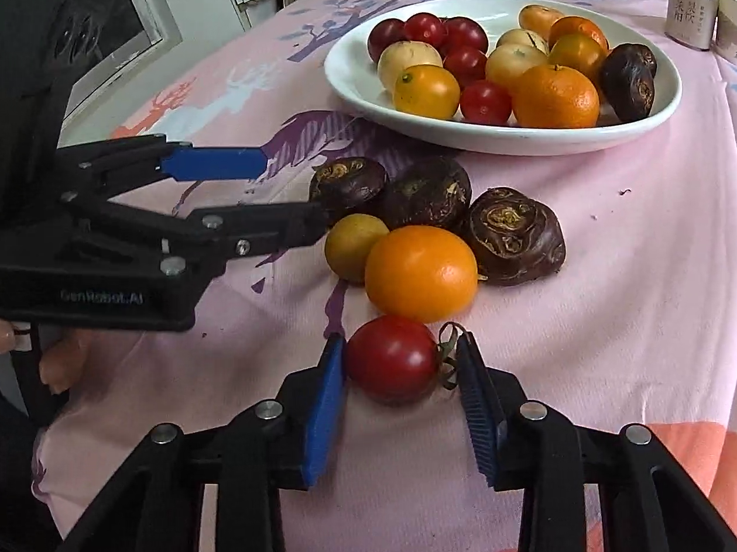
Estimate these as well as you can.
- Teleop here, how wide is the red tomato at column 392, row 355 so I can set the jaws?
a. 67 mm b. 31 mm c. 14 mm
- b
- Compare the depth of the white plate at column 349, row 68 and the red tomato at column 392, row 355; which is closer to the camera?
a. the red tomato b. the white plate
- a
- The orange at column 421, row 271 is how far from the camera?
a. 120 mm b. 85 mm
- a
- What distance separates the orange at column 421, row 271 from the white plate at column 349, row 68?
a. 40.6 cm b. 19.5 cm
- b
